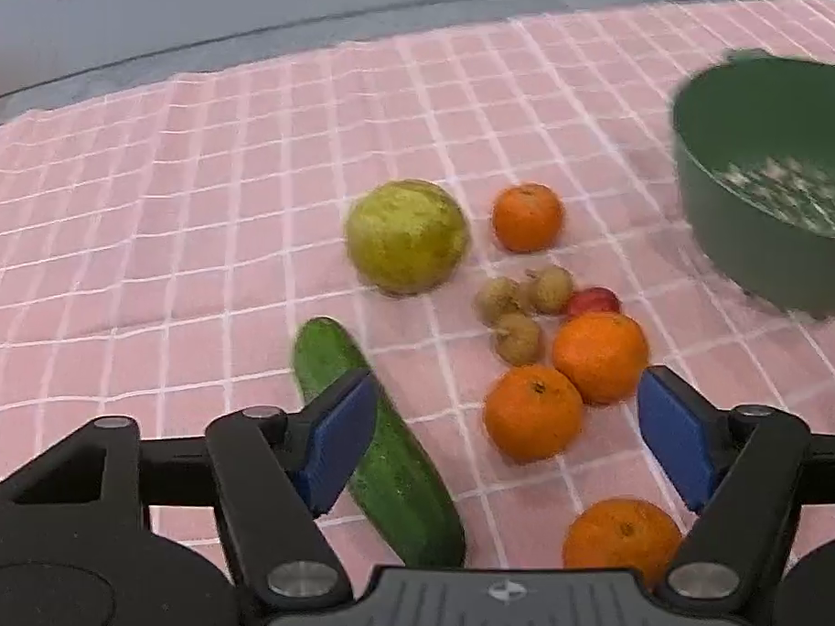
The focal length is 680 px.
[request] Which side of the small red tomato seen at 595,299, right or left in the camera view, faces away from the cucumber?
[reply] right
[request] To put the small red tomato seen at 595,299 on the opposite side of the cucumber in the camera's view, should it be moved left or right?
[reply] left
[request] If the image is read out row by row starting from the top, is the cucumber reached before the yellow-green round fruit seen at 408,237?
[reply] no
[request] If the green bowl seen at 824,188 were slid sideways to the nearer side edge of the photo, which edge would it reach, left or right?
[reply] right
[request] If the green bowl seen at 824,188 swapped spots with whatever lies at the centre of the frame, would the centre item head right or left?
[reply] right
